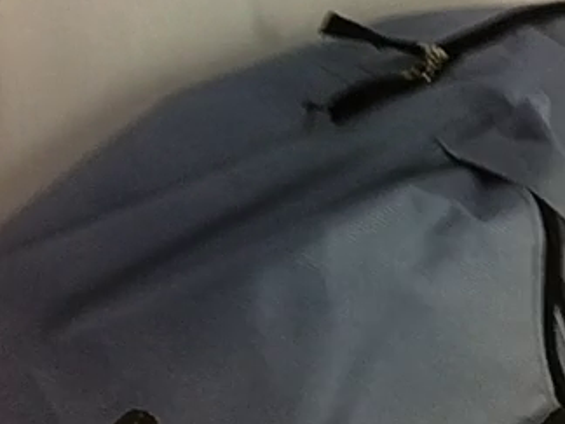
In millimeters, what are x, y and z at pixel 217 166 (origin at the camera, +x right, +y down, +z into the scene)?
(-22, -15, 196)

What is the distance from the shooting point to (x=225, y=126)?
0.208 meters

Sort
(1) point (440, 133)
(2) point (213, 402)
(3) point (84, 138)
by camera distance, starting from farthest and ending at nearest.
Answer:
(3) point (84, 138)
(1) point (440, 133)
(2) point (213, 402)

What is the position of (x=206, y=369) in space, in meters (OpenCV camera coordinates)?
(-0.023, 0.047, 0.172)

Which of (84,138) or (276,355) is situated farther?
(84,138)

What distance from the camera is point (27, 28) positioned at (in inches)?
10.95

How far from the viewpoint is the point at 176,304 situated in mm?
174

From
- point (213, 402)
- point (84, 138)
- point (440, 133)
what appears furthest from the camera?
point (84, 138)

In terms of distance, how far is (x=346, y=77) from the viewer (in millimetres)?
219

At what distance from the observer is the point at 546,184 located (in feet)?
0.626

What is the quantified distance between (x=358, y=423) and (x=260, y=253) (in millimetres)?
62

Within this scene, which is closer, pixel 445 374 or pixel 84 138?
pixel 445 374

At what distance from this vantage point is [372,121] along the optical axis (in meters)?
0.202

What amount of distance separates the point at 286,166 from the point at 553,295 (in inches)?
4.22

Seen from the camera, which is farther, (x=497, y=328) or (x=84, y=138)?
(x=84, y=138)

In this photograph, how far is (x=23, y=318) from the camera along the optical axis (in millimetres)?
170

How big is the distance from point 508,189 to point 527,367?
6.5 cm

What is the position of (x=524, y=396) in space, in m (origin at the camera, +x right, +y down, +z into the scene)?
(0.085, 0.069, 0.197)

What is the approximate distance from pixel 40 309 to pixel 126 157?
0.201 ft

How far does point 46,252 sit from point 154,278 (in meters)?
0.036

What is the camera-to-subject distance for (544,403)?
20.0 centimetres

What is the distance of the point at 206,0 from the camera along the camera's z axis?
30.6 cm

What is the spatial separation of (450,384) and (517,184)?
0.073 m
